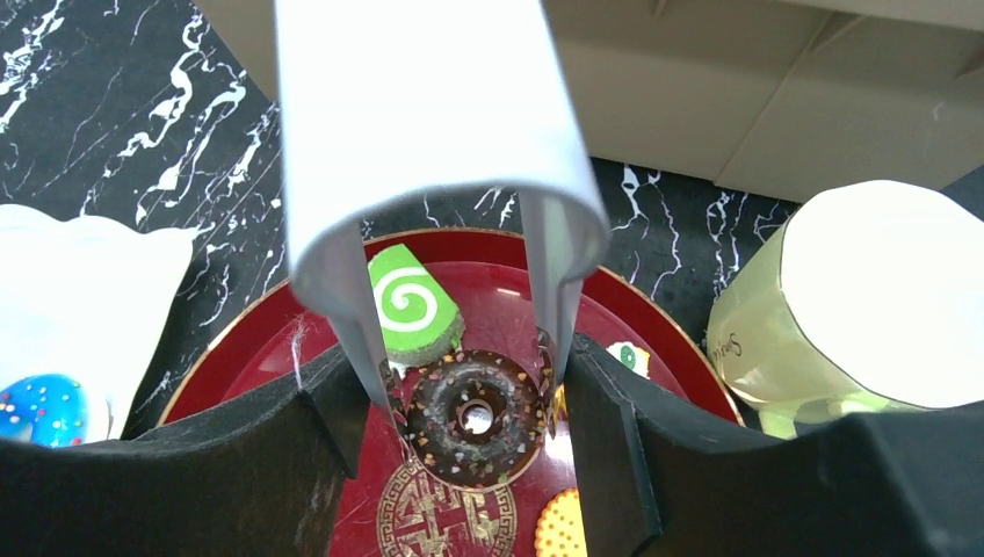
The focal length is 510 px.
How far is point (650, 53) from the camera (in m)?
0.223
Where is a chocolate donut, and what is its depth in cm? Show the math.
Pixel: (476, 383)
Edge pixels: (411, 400), (542, 440)
Size in pixels = √((542 - 411)² + (440 - 400)²) = 137 px
True size ≈ 6.6 cm
Distance from the camera = focal length × true size / size in pixels = 510 × 6.6 / 137 = 24.6 cm
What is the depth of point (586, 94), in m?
0.260
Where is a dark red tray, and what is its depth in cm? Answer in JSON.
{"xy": [407, 515], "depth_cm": 25.1}
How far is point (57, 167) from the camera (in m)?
0.343
